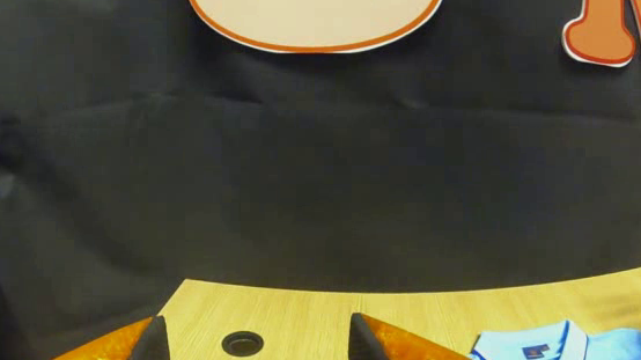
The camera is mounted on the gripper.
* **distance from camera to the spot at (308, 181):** 43.5cm.
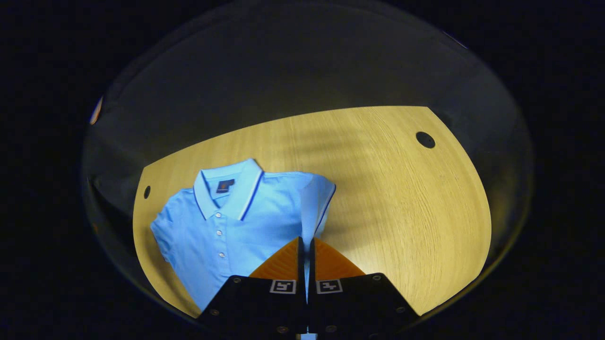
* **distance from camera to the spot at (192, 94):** 19.6cm.
